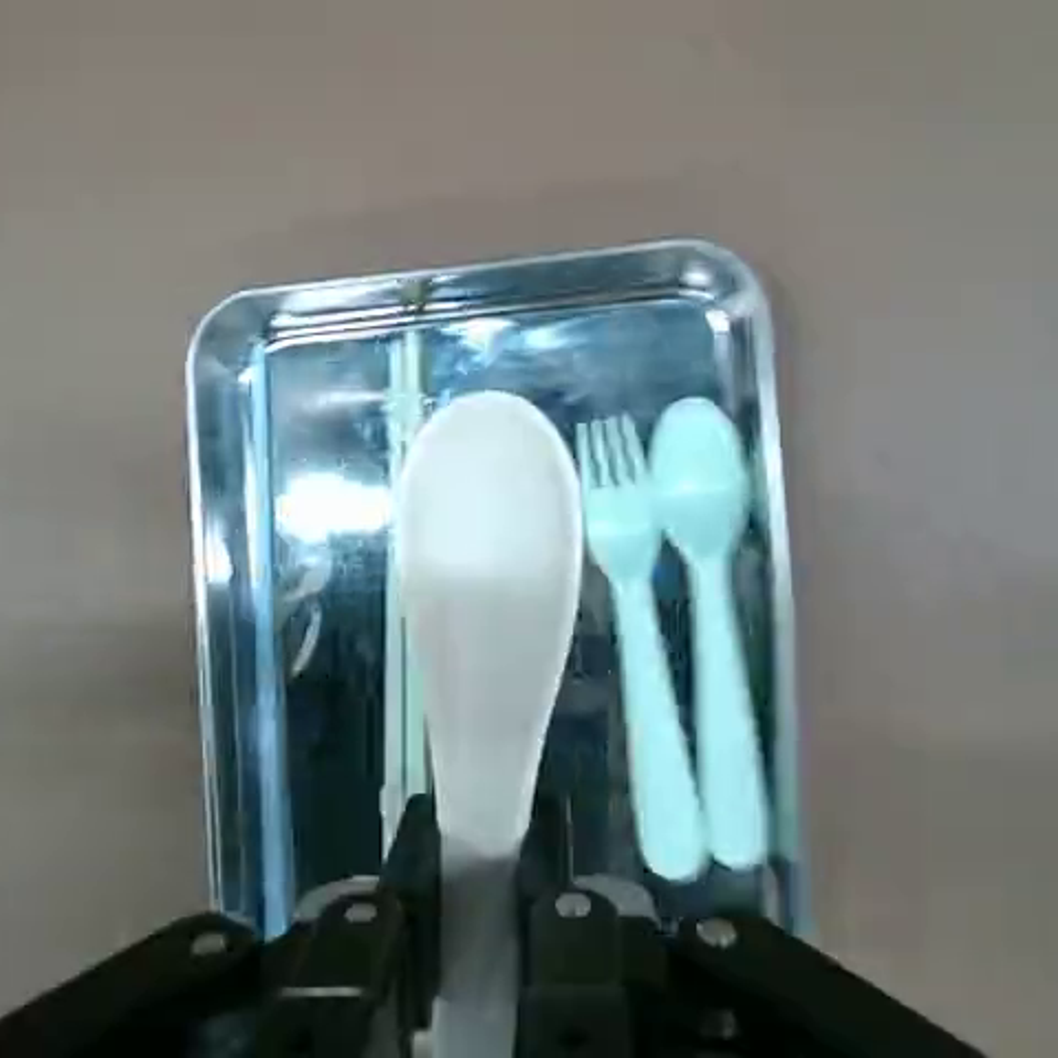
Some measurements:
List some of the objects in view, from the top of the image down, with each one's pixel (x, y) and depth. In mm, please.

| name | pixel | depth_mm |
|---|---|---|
| silver metal tray | [307, 402] | 321 |
| mint green spoon | [699, 479] | 287 |
| mint green fork | [622, 532] | 292 |

